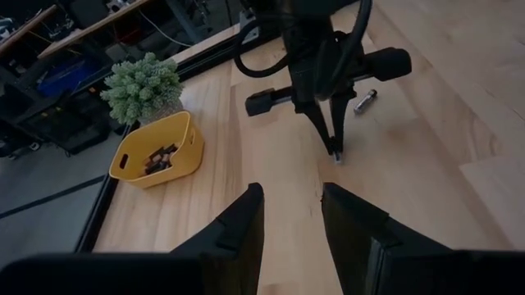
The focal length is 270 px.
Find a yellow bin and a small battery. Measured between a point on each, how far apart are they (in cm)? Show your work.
Yellow bin: at (174, 130), depth ~ 47.6 cm
Small battery: at (363, 105), depth ~ 36.9 cm
Offset across the image ~ 30.1 cm
Depth offset = 47.6 - 36.9 = 10.7 cm
Straight-line distance = sqrt(offset across the image**2 + depth offset**2) = sqrt(30.1**2 + 10.7**2) = 31.9 cm
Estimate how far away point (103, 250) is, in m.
0.42
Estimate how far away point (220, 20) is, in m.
3.00
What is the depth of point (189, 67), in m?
0.66
